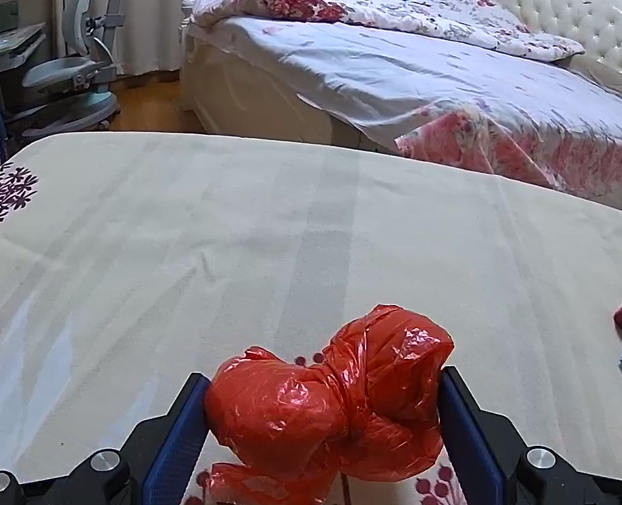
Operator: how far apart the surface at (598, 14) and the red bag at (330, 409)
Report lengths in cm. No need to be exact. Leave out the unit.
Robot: 257
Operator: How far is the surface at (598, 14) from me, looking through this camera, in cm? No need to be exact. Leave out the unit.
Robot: 154
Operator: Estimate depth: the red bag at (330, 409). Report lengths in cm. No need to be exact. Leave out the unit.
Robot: 10
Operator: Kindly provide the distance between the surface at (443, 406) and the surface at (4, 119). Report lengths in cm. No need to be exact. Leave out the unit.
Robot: 253
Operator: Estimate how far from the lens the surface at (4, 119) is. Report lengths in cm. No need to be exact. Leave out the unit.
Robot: 170
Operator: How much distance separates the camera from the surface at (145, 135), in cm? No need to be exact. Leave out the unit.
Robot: 35
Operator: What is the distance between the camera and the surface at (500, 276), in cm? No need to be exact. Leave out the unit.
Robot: 24
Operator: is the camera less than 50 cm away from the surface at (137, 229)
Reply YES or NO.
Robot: YES
